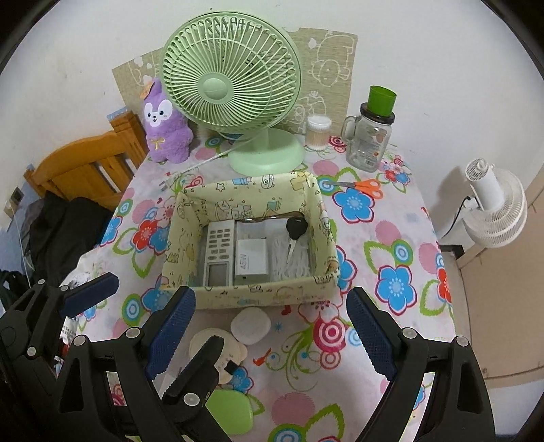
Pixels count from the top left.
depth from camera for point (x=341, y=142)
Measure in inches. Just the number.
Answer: 18.8
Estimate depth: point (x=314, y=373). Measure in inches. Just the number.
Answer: 9.1
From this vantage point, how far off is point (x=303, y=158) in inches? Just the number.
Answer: 17.5
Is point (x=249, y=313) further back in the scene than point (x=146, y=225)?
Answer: no
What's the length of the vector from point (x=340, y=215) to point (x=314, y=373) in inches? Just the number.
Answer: 10.3
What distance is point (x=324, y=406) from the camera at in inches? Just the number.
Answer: 8.0
